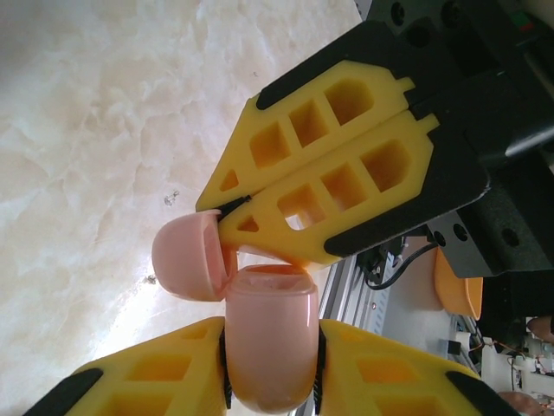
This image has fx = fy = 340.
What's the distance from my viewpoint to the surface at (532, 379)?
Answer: 90.7 cm or so.
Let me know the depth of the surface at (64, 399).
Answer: That's 6.0 cm.
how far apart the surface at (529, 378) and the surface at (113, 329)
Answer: Looks like 113.1 cm.
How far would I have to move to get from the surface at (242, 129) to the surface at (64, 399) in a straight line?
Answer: Best guess: 7.1 cm.
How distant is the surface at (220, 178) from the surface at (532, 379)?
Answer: Estimated: 117.8 cm.
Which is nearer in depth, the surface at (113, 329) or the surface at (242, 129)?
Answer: The surface at (242, 129) is closer to the camera.
